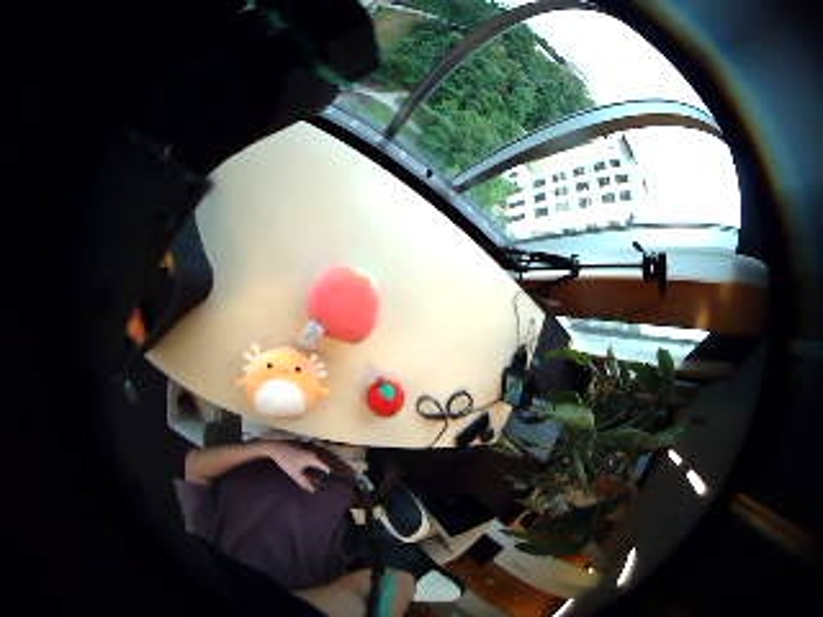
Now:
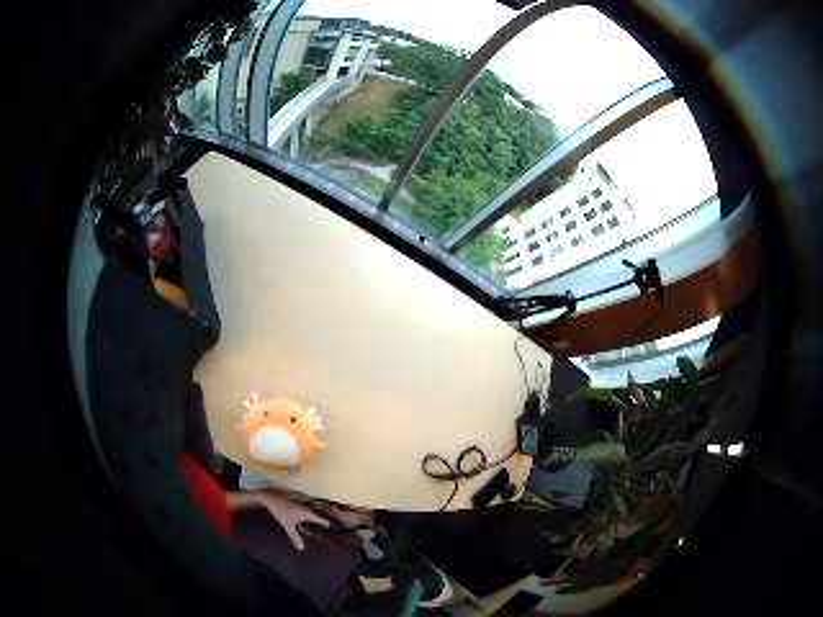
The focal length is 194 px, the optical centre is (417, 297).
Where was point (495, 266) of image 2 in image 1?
[496, 208]
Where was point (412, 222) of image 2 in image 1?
[418, 153]
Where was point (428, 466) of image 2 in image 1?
[421, 406]
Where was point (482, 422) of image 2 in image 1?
[473, 367]
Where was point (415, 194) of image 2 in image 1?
[423, 123]
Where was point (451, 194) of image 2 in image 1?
[461, 128]
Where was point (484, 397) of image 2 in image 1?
[477, 343]
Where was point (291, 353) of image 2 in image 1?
[290, 298]
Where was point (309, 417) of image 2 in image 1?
[313, 364]
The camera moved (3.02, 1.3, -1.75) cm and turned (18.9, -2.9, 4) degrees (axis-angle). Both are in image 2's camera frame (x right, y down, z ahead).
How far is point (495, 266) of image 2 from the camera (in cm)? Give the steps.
In image 1: (496, 208)
Lens distortion: too large to triangulate
Estimated depth ≈ 87.3 cm
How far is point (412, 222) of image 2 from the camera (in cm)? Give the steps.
In image 1: (418, 153)
Lens distortion: too large to triangulate
Estimated depth ≈ 81.2 cm
